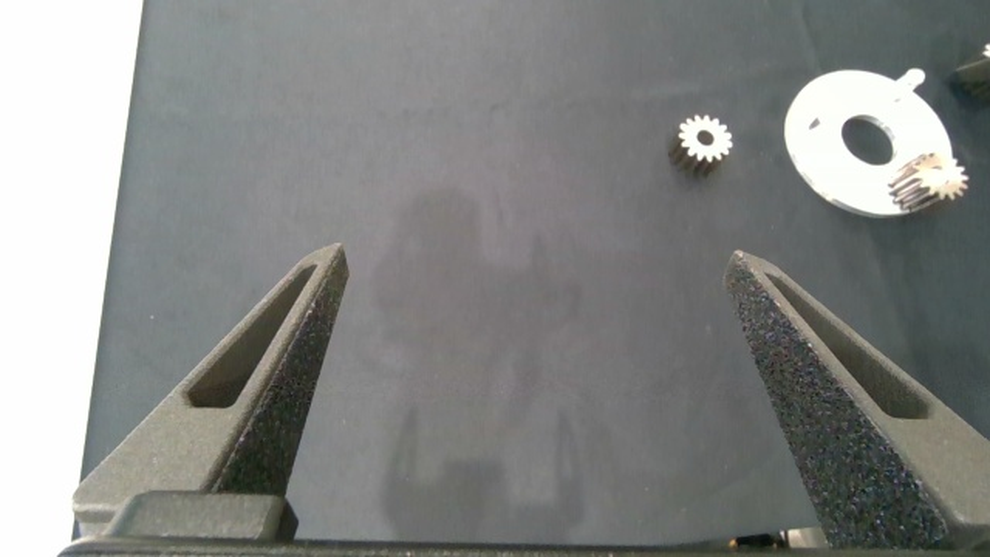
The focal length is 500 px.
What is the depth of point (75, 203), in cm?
37.8
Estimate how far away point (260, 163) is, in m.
0.396
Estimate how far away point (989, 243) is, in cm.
40.9
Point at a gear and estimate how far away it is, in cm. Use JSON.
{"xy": [703, 141], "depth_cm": 40.8}
